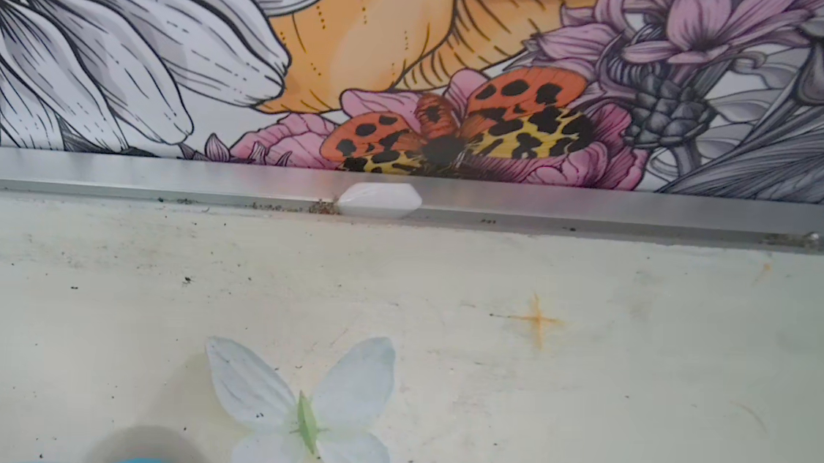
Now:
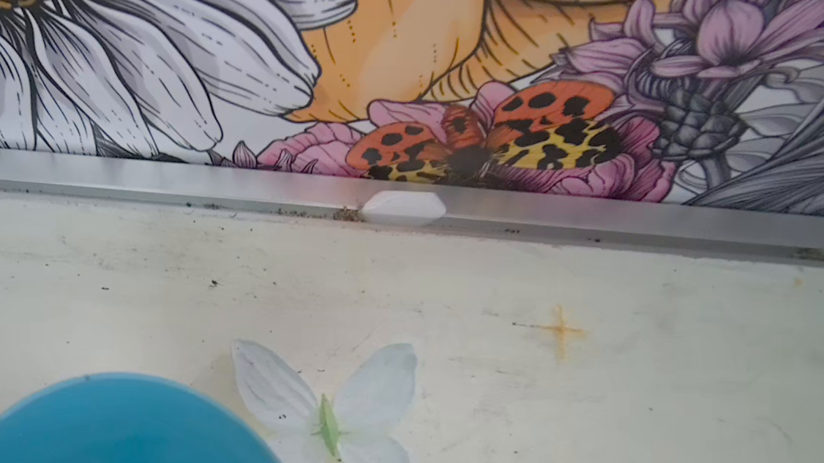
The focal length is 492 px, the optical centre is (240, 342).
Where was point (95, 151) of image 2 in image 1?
[62, 146]
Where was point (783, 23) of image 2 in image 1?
[750, 7]
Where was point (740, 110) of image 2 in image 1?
[710, 96]
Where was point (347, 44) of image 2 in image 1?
[317, 31]
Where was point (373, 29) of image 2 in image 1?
[343, 15]
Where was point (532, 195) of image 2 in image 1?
[507, 185]
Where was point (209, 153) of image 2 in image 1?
[181, 147]
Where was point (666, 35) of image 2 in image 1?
[636, 20]
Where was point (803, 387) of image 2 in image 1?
[774, 371]
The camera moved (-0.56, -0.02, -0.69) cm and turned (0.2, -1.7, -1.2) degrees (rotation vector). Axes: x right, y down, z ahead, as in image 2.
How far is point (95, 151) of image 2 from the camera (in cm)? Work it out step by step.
Match in image 1: (62, 146)
Lens distortion: small, but non-square pixels can throw off triangulation
Depth by eye: about 33.1 cm
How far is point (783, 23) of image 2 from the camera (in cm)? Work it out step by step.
Match in image 1: (750, 7)
Lens distortion: small, but non-square pixels can throw off triangulation
Depth by eye: about 20.5 cm
